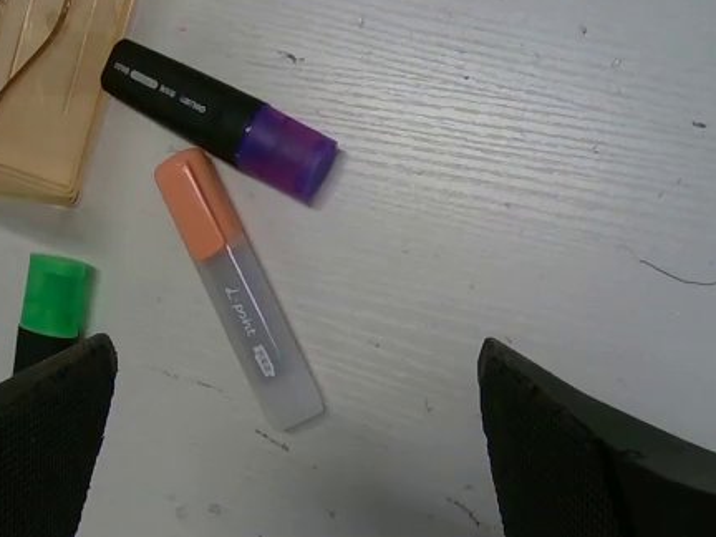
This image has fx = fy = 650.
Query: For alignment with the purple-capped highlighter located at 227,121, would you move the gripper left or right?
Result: left
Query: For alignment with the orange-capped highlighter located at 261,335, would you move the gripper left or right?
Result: left
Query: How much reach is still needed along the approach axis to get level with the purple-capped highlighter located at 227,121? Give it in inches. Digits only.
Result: 4.9
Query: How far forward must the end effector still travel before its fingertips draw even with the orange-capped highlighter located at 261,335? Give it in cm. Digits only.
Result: 6.5
